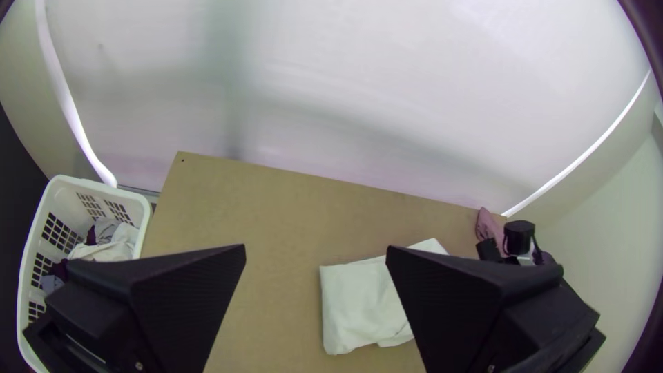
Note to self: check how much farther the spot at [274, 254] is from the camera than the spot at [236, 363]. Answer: 13.4 centimetres.
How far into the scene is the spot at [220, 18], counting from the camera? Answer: 30.8 centimetres.
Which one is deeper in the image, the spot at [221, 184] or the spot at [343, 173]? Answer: The spot at [343, 173].
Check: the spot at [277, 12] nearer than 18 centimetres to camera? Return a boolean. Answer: False
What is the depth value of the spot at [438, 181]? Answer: 73.3 centimetres.
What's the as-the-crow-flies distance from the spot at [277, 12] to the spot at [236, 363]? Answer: 61.3 centimetres.
